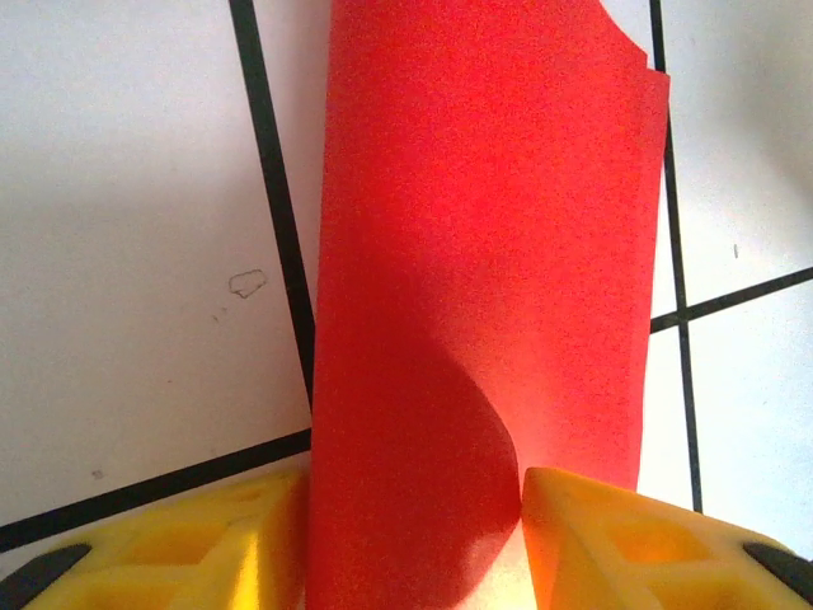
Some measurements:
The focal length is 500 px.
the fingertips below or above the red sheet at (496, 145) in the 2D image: below
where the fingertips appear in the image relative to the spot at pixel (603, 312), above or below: below
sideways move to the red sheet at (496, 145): 1.6 centimeters right
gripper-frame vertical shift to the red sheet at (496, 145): 5.7 centimeters up
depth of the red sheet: 9.6 centimeters
